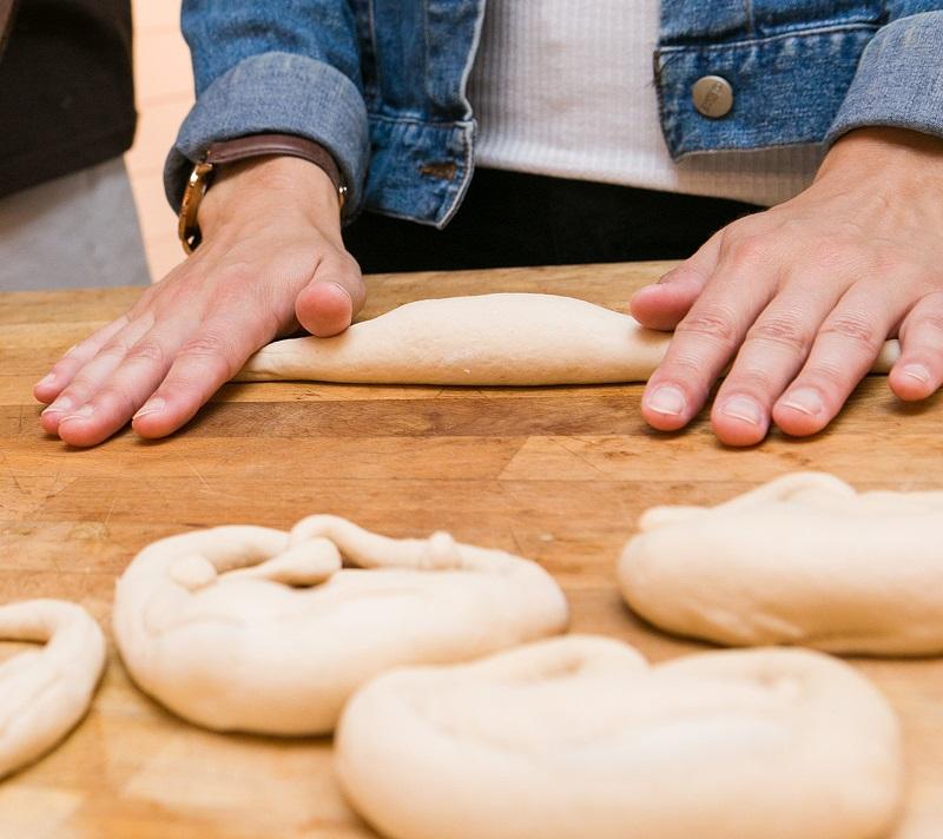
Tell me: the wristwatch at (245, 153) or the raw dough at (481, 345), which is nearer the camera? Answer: raw dough
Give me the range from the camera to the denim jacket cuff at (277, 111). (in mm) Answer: 614
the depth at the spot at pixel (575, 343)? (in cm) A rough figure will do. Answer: 52
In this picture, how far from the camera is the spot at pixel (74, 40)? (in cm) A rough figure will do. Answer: 82
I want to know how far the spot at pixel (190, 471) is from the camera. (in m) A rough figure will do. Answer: 0.50
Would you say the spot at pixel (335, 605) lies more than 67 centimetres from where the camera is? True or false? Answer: False
